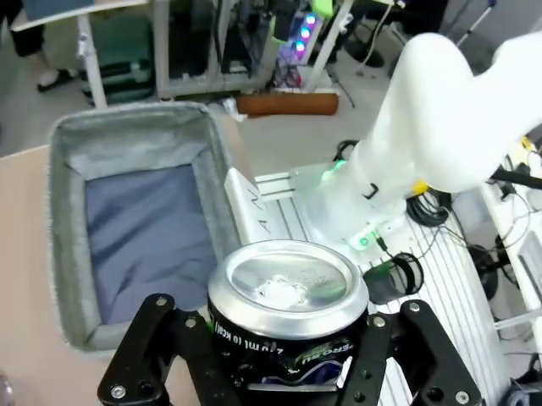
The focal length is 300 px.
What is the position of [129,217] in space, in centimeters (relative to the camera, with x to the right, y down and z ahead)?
(-18.7, -0.1, 35.6)

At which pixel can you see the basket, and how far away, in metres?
[63, 238], 0.279 metres

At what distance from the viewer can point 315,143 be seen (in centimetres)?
160.7

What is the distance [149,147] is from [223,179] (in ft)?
0.36

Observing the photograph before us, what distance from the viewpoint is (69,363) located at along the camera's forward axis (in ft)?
0.82

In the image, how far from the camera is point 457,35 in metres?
1.59

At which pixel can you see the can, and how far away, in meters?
[288,288], 0.115 meters

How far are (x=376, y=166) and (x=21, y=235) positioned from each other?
498 mm

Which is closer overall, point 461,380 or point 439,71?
point 461,380

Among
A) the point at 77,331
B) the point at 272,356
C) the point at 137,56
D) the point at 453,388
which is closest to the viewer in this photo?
the point at 453,388

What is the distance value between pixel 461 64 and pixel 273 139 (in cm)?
130.8

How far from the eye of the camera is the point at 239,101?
151.1 cm

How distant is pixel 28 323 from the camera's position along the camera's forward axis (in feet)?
0.81

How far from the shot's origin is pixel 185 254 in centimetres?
36.0

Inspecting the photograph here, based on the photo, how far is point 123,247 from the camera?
1.121 ft

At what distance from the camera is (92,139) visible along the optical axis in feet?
1.00

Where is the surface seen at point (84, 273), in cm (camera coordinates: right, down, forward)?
(-23.0, 6.6, 31.1)

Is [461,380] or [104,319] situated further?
[104,319]

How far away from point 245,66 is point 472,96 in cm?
146.7
